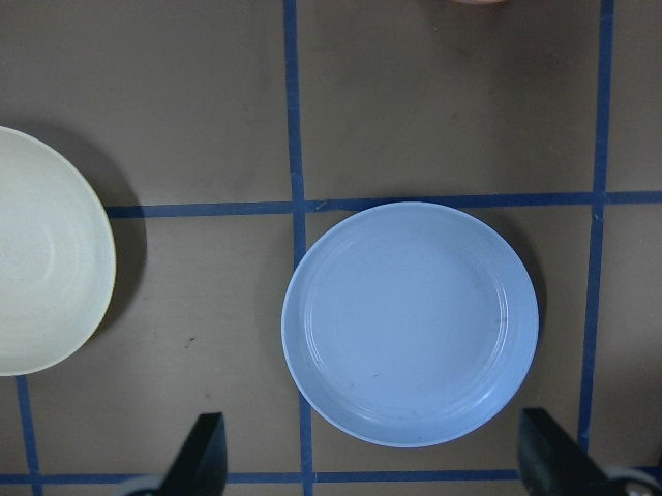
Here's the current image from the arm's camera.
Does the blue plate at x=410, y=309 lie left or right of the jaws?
right
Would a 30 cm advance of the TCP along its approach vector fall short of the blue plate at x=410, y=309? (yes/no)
no
